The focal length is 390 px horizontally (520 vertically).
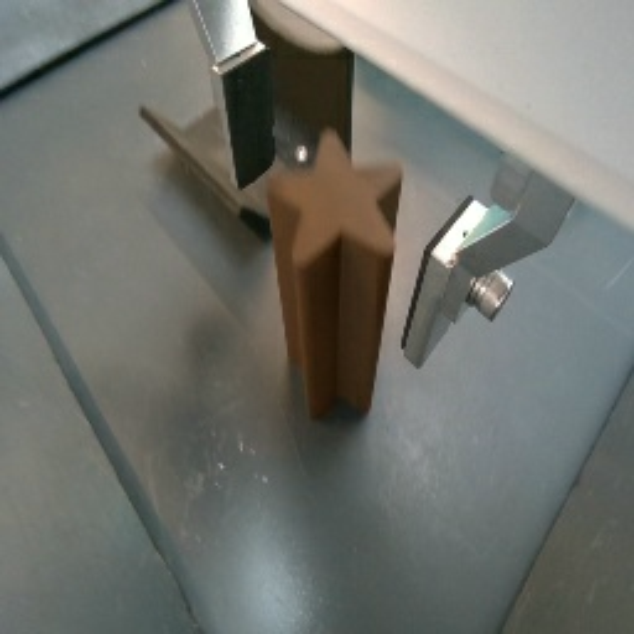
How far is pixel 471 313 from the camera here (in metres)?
0.24

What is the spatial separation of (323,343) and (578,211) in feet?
0.72

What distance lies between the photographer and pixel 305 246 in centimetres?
13.4

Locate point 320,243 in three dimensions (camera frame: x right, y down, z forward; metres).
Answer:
(0.004, -0.019, 0.134)

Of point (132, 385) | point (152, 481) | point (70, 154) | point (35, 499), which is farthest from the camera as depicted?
point (70, 154)

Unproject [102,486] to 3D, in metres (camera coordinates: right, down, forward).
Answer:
(-0.100, 0.062, 0.186)

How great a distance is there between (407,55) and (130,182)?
28.2 cm

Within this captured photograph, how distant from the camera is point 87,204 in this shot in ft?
0.98

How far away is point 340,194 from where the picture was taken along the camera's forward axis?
0.472 feet

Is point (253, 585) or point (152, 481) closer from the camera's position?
point (253, 585)

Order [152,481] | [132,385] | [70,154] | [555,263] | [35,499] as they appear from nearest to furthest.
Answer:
[35,499] → [152,481] → [132,385] → [555,263] → [70,154]

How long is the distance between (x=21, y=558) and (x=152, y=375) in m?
0.09

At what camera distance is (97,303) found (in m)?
0.26

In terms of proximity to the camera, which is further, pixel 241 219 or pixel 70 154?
pixel 70 154

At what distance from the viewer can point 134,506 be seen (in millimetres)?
198

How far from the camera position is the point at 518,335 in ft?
0.76

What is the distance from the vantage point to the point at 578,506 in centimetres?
17.7

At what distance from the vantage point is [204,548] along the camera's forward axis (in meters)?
0.19

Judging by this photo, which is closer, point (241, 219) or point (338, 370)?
point (338, 370)

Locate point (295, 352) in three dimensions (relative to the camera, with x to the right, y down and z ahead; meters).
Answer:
(-0.008, 0.015, 0.221)

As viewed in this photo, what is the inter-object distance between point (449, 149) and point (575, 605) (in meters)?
0.24

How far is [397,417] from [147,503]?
0.448 ft

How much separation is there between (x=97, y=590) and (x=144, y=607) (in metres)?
0.02
